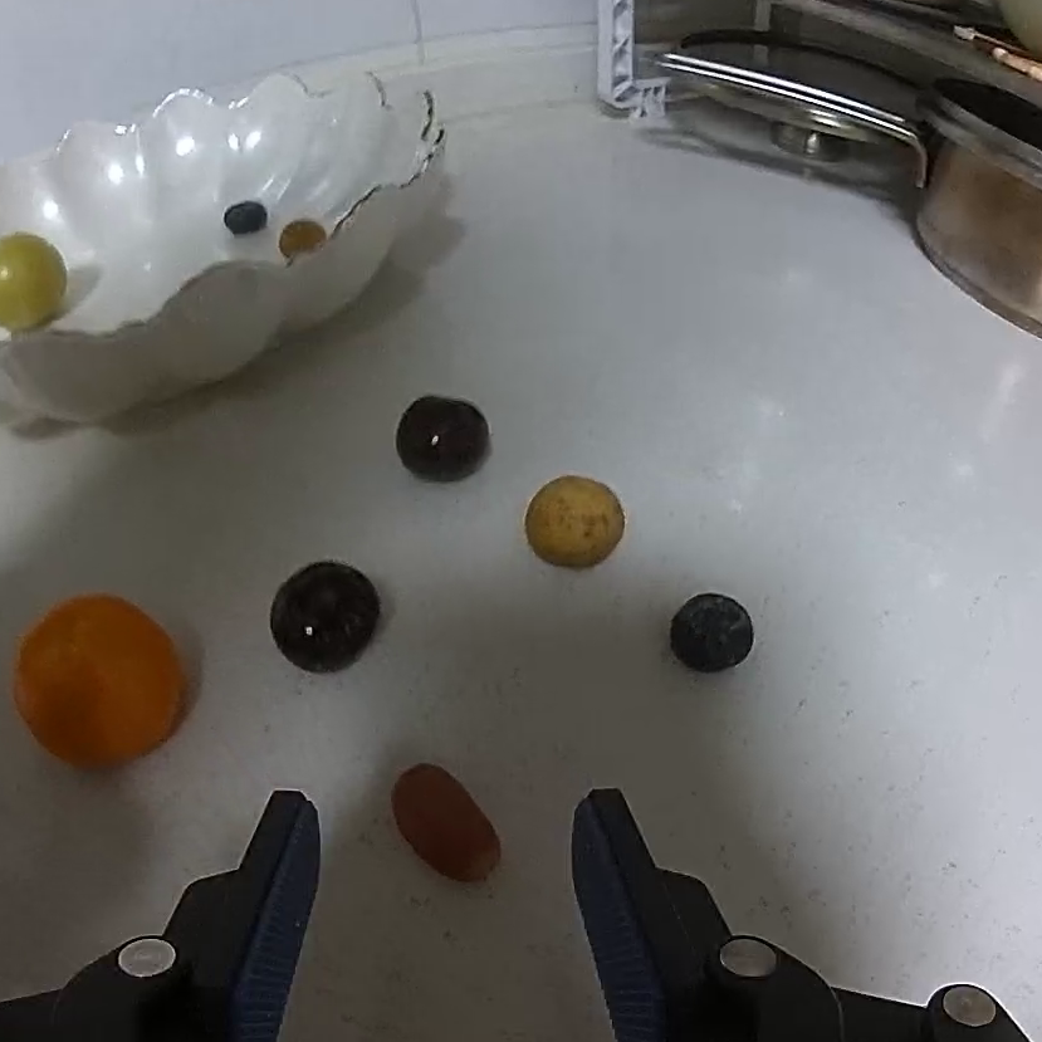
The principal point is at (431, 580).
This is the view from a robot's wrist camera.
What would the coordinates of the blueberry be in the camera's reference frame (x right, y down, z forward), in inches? (2.6, 0.3, 7.4)
